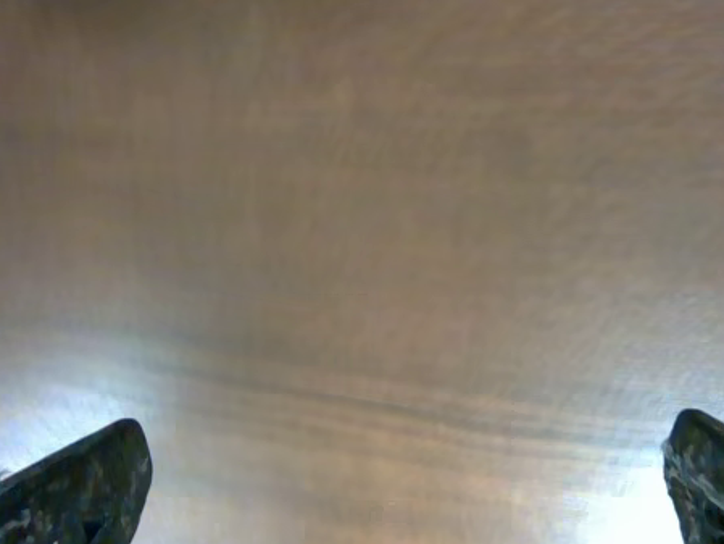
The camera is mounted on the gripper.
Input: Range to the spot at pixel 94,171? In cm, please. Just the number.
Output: 32.4
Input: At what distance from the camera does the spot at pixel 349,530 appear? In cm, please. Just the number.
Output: 31.1
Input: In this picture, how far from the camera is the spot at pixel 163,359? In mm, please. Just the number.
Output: 329
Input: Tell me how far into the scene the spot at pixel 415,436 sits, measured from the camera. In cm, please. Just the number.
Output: 29.1
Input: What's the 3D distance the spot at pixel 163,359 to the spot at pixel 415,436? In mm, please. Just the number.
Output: 160
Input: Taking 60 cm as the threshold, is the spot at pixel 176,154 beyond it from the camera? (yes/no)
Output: no
